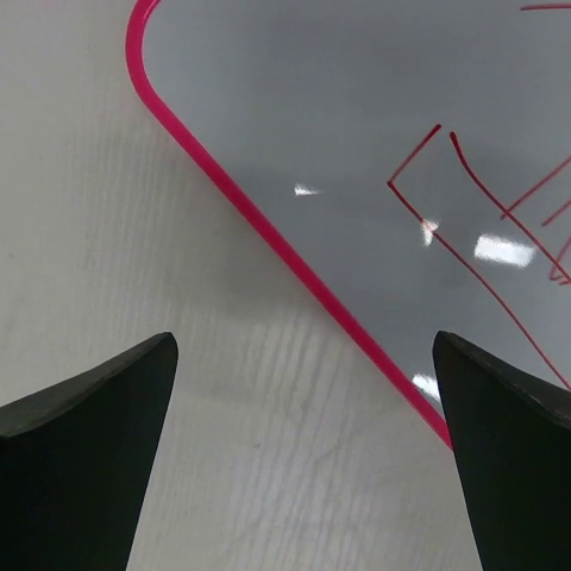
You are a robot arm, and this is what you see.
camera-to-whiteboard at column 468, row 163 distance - 160 millimetres.
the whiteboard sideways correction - Right 57 millimetres.
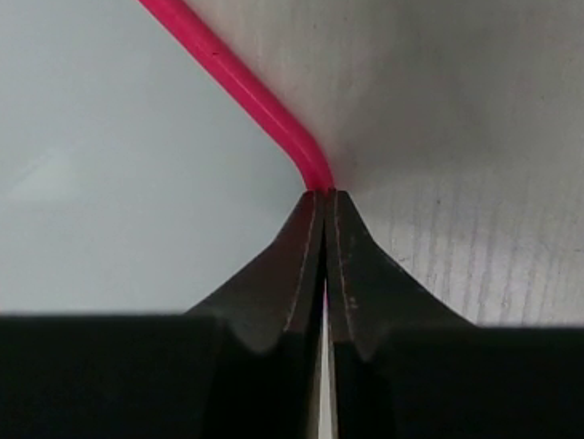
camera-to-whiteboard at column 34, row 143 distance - 177 millimetres.
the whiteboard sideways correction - Left 83 millimetres.
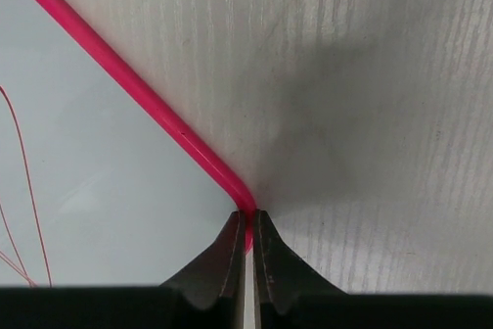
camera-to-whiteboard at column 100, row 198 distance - 172 millimetres.
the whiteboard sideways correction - Left 67 millimetres.
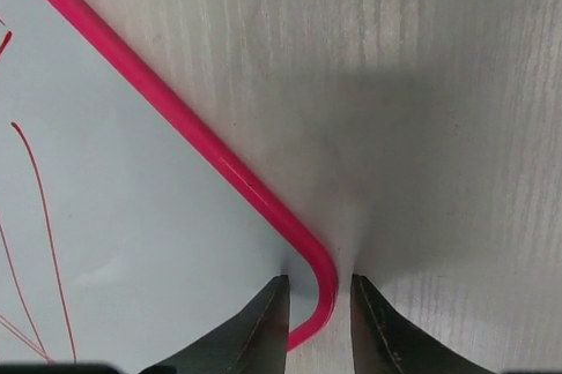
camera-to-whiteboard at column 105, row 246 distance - 169 millimetres.
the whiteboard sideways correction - Left 80 millimetres.
